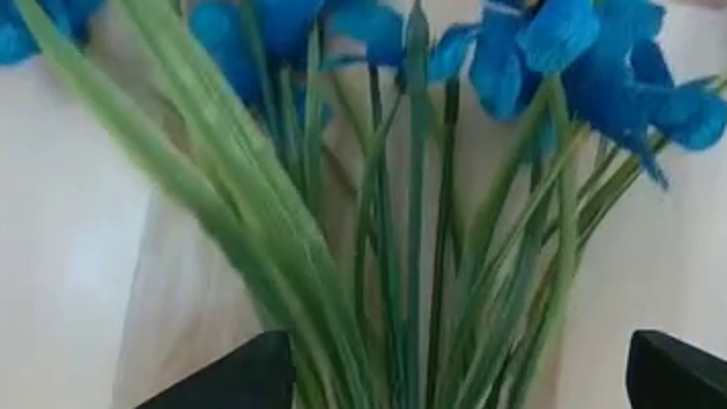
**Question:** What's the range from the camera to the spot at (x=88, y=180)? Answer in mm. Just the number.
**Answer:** 163

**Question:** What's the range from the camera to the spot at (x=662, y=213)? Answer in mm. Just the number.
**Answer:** 169

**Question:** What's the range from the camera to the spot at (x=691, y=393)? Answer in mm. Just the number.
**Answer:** 83

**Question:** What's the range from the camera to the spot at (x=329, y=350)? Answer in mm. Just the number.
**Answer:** 137

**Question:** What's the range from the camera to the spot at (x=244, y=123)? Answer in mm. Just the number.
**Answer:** 137

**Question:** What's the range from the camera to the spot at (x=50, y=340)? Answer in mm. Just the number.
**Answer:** 159

